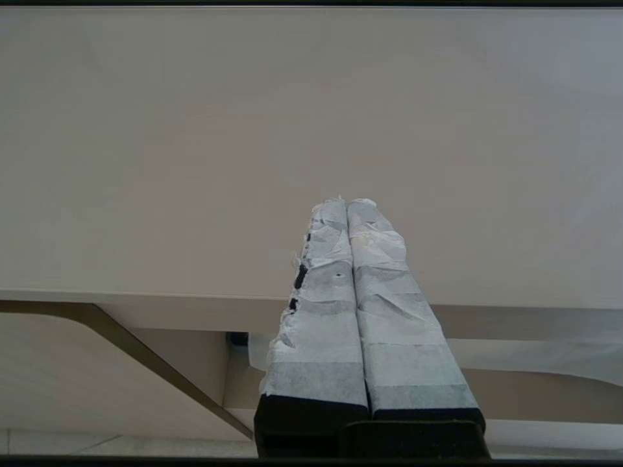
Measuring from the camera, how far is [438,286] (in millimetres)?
229

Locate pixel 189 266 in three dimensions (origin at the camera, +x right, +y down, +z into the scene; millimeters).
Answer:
(-70, 19, 241)

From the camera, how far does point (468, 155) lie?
285 millimetres

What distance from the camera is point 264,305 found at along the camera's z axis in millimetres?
233

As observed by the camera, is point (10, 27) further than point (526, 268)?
Yes

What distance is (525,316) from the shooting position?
227mm

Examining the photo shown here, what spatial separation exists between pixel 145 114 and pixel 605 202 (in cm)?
31.9

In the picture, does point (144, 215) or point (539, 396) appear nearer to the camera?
point (144, 215)

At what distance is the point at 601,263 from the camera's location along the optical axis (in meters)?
0.237

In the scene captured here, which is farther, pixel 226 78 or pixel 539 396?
pixel 539 396

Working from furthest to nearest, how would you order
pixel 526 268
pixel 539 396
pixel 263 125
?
pixel 539 396 → pixel 263 125 → pixel 526 268

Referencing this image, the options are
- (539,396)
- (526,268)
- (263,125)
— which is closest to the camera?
(526,268)

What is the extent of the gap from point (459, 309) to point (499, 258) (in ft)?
0.134

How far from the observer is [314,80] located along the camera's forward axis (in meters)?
0.332

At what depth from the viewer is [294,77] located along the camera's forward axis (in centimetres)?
33.4

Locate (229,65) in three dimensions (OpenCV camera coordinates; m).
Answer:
(-0.067, -0.137, 0.343)

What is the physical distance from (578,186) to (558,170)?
0.016 meters

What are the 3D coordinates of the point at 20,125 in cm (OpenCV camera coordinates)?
(-21.7, -8.0, 31.2)

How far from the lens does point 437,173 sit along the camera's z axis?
0.912 ft

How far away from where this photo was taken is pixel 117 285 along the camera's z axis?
0.235 meters

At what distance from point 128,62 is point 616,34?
411mm

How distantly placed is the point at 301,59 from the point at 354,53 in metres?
0.044

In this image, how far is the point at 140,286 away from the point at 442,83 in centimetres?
26.2
